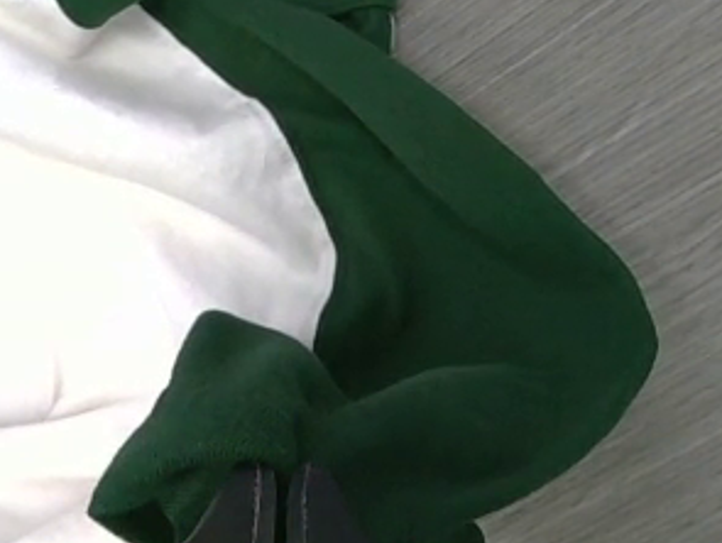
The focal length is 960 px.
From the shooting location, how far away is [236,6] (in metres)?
0.350

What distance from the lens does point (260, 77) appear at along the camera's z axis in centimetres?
34.7

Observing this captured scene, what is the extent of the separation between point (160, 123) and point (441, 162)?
0.097m

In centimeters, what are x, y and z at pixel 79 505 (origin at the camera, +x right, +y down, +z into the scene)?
(-11.0, 9.1, 36.0)

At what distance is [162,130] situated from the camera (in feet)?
1.083

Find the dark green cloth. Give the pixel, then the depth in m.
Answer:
(471, 306), 0.321 m

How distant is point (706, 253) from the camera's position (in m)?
0.310

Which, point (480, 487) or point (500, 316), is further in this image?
point (500, 316)

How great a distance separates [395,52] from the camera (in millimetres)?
350

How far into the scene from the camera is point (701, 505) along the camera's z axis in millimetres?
299

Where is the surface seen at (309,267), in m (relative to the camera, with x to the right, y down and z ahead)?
(-0.019, -0.001, 0.341)

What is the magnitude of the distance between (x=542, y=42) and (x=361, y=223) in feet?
0.281

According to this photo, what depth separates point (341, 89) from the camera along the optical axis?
1.095 feet

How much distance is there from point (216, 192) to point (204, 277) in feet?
0.124

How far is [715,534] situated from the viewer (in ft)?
0.972

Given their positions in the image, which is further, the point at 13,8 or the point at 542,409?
the point at 13,8

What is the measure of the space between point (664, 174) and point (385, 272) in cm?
9.4

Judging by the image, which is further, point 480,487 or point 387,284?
point 387,284
